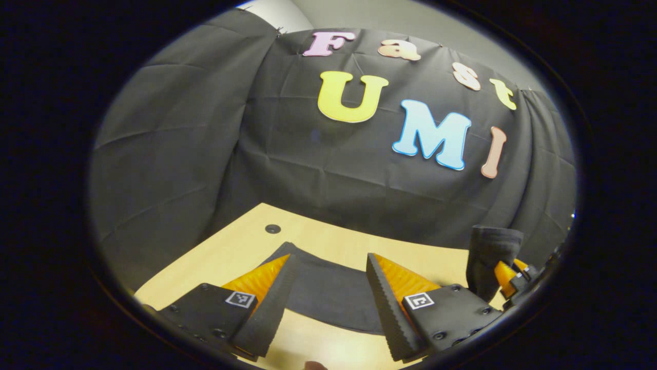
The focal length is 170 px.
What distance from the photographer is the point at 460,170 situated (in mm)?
566

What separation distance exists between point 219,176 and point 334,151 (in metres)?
0.643

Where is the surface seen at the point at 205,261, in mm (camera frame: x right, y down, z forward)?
(-319, 210, 296)

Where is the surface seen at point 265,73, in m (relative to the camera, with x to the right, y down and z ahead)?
(-0.335, -0.700, 0.618)

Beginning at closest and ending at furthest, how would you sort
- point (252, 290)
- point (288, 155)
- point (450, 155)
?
point (252, 290) < point (450, 155) < point (288, 155)

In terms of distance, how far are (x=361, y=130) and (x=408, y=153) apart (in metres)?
0.229

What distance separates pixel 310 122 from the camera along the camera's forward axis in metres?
0.688

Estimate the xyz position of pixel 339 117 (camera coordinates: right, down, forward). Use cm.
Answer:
(4.6, -35.9, 65.7)

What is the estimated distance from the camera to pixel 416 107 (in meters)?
0.561

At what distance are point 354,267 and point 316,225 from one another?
8.98 inches

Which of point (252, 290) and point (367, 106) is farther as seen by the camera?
point (367, 106)

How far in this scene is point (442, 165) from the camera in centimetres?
59.2

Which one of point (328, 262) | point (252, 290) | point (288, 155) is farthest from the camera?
point (288, 155)

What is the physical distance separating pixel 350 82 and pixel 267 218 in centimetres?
75.0

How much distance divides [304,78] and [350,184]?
0.636 metres

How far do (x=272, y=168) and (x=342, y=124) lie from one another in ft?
1.377

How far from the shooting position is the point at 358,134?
0.660 metres

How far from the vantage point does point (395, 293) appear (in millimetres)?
72

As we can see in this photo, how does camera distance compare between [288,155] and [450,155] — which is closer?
[450,155]

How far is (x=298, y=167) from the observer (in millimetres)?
763

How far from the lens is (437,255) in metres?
0.507

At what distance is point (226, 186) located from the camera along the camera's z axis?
86.9cm

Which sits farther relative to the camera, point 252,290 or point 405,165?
point 405,165
